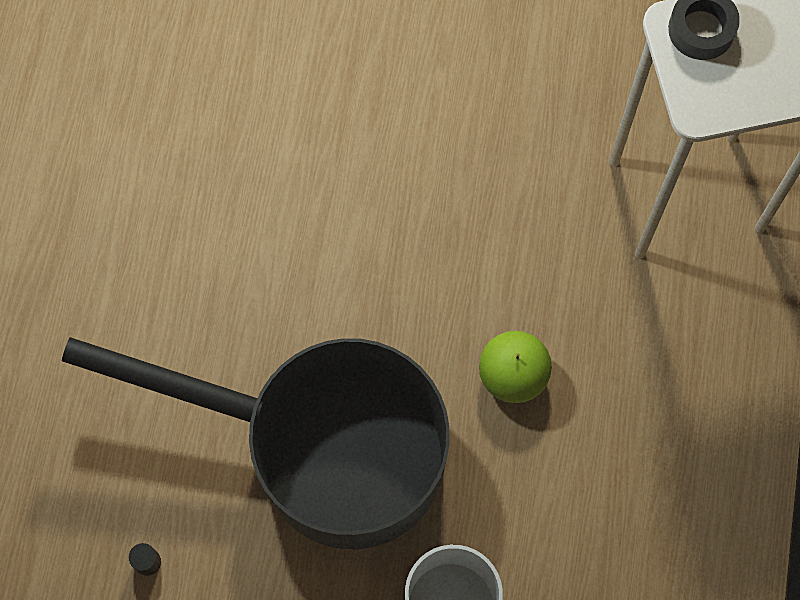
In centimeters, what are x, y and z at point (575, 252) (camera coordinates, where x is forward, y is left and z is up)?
(152.3, -16.4, 4.4)

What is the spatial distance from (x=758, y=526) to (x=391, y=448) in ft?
1.09

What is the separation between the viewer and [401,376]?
145.2 centimetres

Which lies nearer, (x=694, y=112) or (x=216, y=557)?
(x=694, y=112)

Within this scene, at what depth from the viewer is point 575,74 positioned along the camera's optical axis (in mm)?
1577

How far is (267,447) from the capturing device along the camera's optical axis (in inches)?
57.64

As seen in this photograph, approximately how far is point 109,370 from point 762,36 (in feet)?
1.96

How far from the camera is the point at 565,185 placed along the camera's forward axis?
154.3 centimetres

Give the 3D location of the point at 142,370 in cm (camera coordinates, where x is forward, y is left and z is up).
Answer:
(137.3, 21.7, -6.0)

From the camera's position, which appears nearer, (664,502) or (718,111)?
(718,111)

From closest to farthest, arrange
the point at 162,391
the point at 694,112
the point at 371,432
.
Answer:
the point at 694,112, the point at 162,391, the point at 371,432

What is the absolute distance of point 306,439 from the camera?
4.810ft

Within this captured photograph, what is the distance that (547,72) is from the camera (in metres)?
1.58

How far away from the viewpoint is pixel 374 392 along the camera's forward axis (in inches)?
58.22

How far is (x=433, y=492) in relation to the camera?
138.4 cm

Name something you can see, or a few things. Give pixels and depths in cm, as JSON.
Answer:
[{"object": "cap", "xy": [144, 559], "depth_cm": 140.6}, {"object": "pot", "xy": [325, 434], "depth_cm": 146.7}]

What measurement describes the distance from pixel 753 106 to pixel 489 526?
0.45 metres

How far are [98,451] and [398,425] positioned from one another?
272mm
